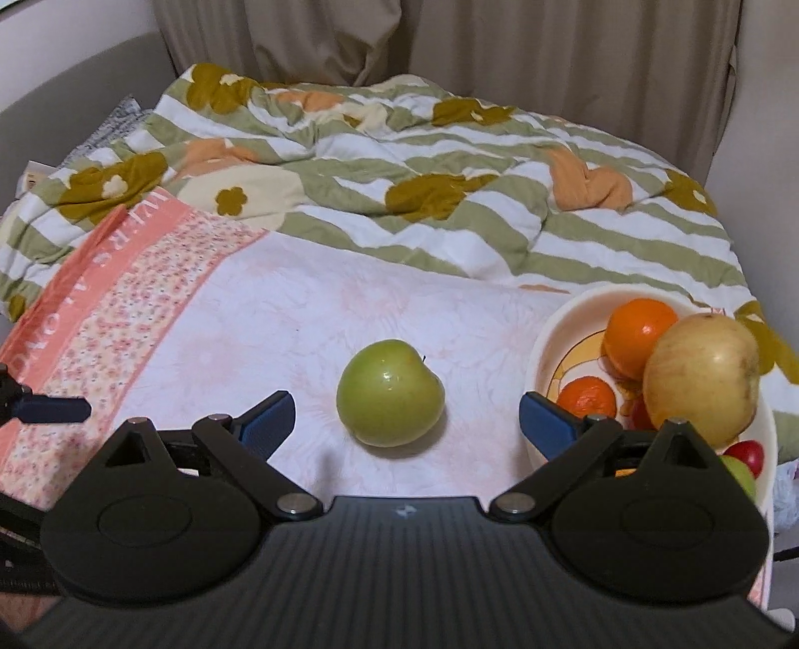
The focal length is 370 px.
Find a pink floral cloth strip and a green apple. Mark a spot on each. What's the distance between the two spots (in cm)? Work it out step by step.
Pink floral cloth strip: at (115, 310), depth ≈ 26.1 cm
Green apple: at (391, 392), depth ≈ 17.3 cm
Offset across the image ≈ 25.5 cm
Depth offset = 26.1 − 17.3 = 8.8 cm
Straight-line distance = √(offset across the image² + depth offset²) = √(25.5² + 8.8²) = 27.0 cm
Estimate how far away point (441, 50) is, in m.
1.031
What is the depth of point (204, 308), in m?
0.264
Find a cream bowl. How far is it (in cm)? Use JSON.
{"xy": [555, 329], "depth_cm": 20.8}
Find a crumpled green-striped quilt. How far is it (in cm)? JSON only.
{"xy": [449, 199], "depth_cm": 62.0}
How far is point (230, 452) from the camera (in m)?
0.074
